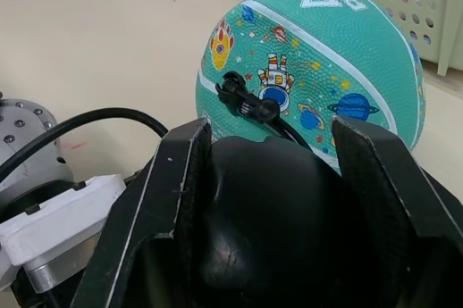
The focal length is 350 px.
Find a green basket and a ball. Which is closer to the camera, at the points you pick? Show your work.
Green basket: at (450, 24), depth ≈ 43.5 cm
Ball: at (313, 47), depth ≈ 20.3 cm
Depths: 20.3 < 43.5
Closer to the camera: ball
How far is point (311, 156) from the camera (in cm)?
8.6
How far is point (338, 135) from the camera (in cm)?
9.1
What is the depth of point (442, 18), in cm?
44.1
